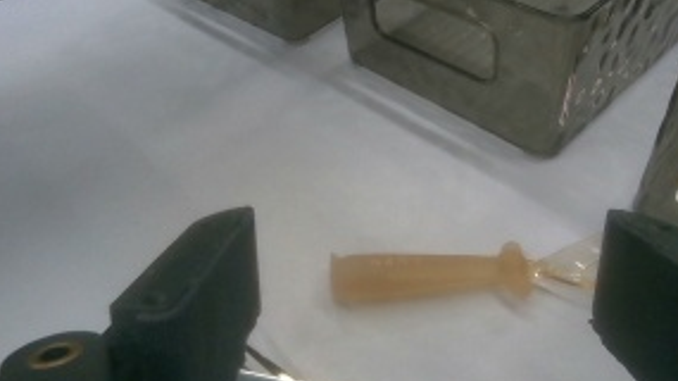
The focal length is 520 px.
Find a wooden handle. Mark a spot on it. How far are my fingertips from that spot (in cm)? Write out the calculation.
Where the fingertips would meet: pixel (420, 235), depth ≈ 11.2 cm
Wooden handle: pixel (372, 277), depth ≈ 20.3 cm
Ahead = object depth - fingertip depth = 20.3 - 11.2 = 9.1 cm
Right of the fingertips ≈ -1.2 cm
Down from the fingertips ≈ 2.2 cm
Total distance = sqrt(ahead^2 + right^2 + down^2) = sqrt(9.1^2 + (-1.2)^2 + 2.2^2) = 9.4 cm
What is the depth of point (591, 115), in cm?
26.2
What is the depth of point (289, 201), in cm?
25.6
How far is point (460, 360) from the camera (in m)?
0.193
